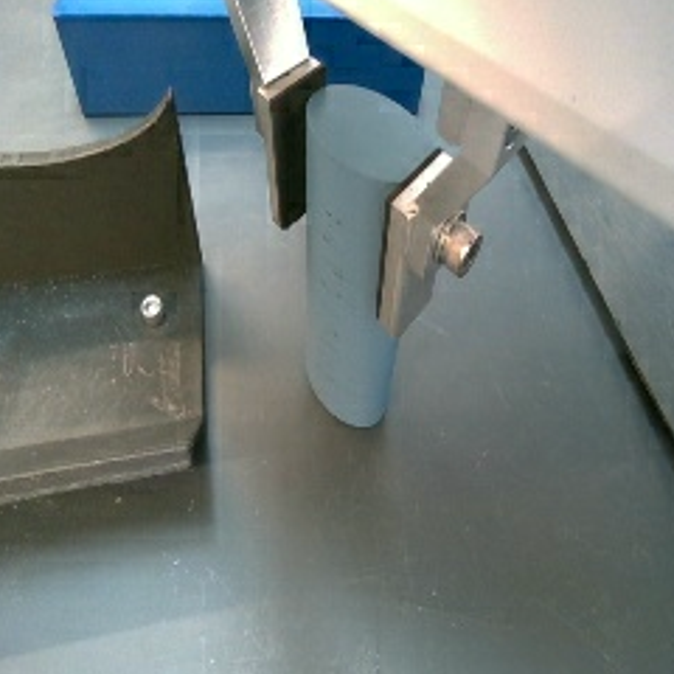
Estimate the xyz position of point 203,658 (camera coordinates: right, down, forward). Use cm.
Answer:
(-4.6, 8.3, 14.9)

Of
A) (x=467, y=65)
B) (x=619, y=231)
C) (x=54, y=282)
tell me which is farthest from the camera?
(x=619, y=231)

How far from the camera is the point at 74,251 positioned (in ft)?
0.664

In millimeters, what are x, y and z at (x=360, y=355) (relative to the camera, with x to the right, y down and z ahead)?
(9, 5, 165)

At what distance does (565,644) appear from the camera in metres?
0.161

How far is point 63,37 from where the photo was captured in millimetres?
253

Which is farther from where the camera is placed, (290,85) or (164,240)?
(164,240)

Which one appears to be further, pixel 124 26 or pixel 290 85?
pixel 124 26

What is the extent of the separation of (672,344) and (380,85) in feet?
0.663

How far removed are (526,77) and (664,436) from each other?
0.634 feet

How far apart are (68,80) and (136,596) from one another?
0.279m

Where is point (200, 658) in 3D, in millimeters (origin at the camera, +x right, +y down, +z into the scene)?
(-47, 83, 149)

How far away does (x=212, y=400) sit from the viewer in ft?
0.640

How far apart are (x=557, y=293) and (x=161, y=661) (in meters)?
0.227

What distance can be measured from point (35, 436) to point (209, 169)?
15.0 cm

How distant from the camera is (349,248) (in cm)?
13.5

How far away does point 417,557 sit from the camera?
171mm

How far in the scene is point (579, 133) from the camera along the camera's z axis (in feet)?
0.217

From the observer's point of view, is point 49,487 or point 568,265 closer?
point 49,487

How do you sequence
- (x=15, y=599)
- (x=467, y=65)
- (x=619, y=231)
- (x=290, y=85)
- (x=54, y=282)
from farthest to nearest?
(x=619, y=231)
(x=54, y=282)
(x=15, y=599)
(x=290, y=85)
(x=467, y=65)

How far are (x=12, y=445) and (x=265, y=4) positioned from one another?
0.518 feet

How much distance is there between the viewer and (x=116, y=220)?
7.79 inches

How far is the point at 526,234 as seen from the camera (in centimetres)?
26.1
